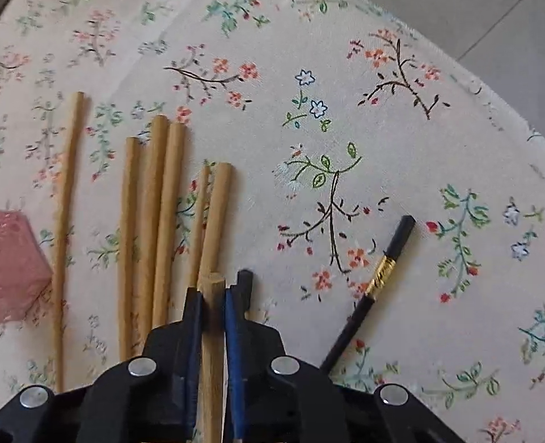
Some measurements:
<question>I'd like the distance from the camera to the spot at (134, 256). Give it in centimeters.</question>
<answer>19.9cm from the camera.</answer>
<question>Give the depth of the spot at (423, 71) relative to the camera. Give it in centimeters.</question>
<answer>15.7cm or so.</answer>
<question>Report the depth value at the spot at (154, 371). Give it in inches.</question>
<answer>Approximately 2.8in.</answer>
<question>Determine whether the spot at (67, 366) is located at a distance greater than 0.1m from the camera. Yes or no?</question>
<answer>Yes.</answer>
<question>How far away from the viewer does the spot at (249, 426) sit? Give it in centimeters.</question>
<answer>Roughly 6.4cm.</answer>
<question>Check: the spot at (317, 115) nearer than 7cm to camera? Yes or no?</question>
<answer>No.</answer>
